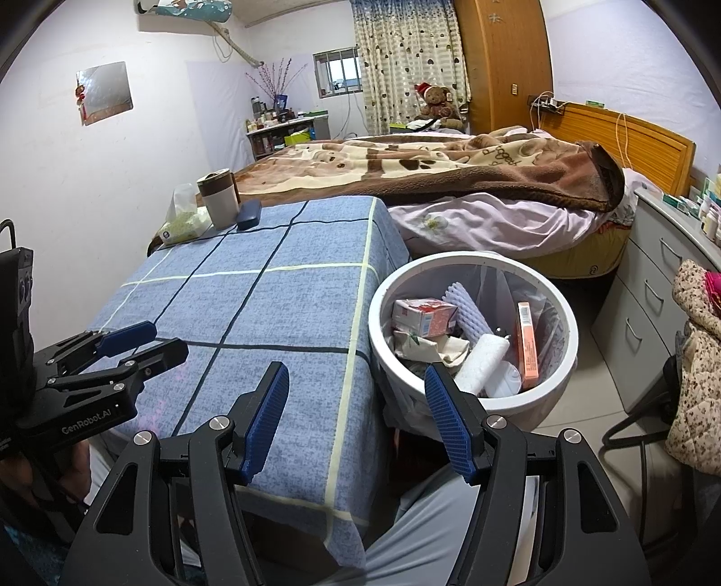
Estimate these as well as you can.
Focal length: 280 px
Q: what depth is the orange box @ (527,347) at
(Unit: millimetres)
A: Roughly 267 millimetres.
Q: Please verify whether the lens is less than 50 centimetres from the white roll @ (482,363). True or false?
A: True.
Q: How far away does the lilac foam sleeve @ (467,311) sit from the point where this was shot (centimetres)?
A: Roughly 33.5 centimetres.
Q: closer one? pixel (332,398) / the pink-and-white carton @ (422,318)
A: Pixel (332,398).
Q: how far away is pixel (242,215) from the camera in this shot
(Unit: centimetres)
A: Roughly 59.0 centimetres.
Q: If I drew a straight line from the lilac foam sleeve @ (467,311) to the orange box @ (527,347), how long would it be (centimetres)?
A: Roughly 9.5 centimetres.
